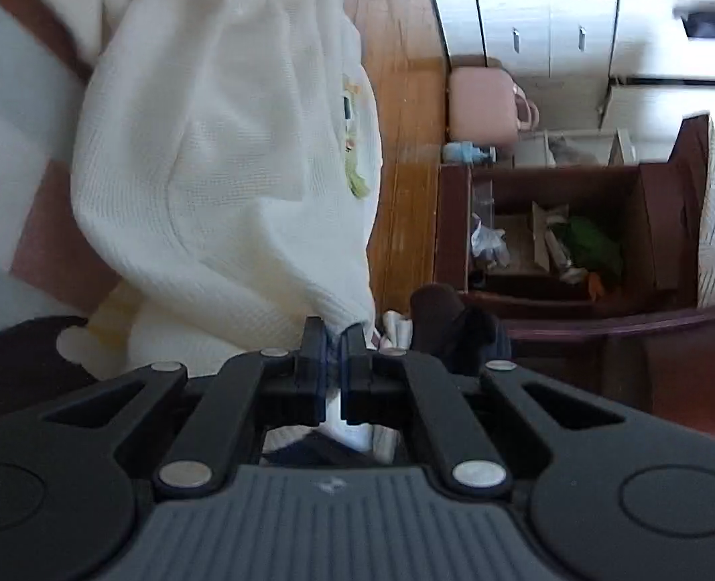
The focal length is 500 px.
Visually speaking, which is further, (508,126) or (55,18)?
(508,126)

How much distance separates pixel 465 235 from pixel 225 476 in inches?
44.19

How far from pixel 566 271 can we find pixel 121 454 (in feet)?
4.32

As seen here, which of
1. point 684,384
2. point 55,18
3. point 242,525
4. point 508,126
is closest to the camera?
point 242,525

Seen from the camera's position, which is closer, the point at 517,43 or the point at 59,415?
the point at 59,415

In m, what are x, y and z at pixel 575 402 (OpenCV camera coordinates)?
(0.041, 0.022, 0.087)

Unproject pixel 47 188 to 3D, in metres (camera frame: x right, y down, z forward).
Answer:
(-0.142, -0.044, 0.193)

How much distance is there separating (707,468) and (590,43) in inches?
61.93

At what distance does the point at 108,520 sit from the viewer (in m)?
0.06

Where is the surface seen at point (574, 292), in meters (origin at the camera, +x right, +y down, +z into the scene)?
(0.570, 0.016, 1.228)

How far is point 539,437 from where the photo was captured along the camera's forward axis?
0.07 m

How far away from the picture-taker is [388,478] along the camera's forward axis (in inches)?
2.72

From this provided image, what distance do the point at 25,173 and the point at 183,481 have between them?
18.3 centimetres

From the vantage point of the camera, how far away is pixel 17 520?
2.01 inches

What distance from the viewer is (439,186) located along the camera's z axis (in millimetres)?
1207

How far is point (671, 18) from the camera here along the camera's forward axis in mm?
1086

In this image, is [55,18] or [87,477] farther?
[55,18]

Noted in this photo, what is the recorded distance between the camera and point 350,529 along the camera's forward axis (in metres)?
0.06

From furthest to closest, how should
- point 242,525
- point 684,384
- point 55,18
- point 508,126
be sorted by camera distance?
1. point 508,126
2. point 684,384
3. point 55,18
4. point 242,525

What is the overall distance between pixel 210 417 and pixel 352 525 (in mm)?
33

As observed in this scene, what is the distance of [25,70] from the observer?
168 mm

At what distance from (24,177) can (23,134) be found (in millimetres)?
19

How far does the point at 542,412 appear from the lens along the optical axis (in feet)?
0.27
